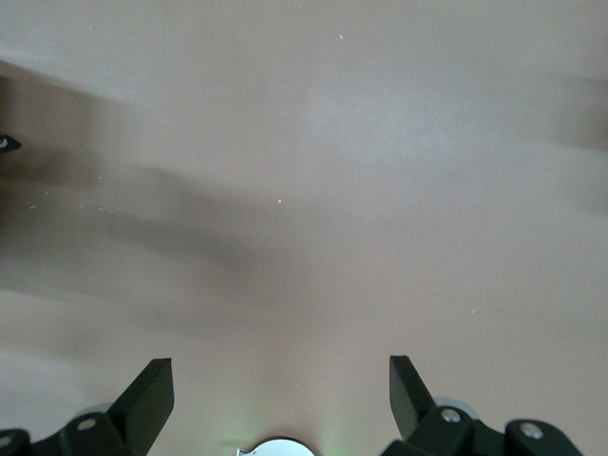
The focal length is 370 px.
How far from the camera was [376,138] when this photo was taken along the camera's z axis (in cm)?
59.2

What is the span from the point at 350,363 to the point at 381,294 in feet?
0.473

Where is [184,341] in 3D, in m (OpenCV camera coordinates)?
(-0.227, 0.209, 0.685)

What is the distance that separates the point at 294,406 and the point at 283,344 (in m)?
0.131

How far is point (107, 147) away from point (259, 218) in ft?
0.930

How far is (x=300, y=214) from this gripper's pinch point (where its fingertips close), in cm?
46.8

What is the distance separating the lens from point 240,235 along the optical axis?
63.7cm

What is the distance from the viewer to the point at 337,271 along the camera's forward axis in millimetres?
640

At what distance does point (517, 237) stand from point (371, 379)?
35.7cm

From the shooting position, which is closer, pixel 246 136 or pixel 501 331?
pixel 246 136

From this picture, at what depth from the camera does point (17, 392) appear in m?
0.730

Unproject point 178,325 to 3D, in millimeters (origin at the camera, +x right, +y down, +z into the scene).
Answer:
(-238, 178, 679)

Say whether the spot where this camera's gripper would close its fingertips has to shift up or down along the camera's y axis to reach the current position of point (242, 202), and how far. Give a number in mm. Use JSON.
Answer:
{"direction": "up", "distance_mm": 105}

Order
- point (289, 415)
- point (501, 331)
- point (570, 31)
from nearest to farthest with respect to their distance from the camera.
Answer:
point (570, 31) < point (501, 331) < point (289, 415)

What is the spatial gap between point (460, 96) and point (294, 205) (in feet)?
1.033

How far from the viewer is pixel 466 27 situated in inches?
21.70

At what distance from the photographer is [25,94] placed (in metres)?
0.609

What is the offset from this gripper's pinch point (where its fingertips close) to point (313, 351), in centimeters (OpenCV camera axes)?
(2.5, 16.3, 51.0)

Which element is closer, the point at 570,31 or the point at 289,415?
the point at 570,31

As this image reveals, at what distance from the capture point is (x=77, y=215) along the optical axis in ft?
2.120

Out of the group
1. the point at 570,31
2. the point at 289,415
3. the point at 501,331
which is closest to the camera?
the point at 570,31

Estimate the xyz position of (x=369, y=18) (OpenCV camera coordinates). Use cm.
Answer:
(9.6, -32.2, 55.7)

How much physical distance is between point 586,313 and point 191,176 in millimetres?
718

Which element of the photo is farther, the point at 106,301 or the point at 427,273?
the point at 106,301

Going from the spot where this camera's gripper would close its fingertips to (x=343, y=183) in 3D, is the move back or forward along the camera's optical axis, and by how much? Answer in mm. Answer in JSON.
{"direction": "forward", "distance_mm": 445}

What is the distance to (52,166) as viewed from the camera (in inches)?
24.84

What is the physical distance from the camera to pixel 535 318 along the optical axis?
0.637 m
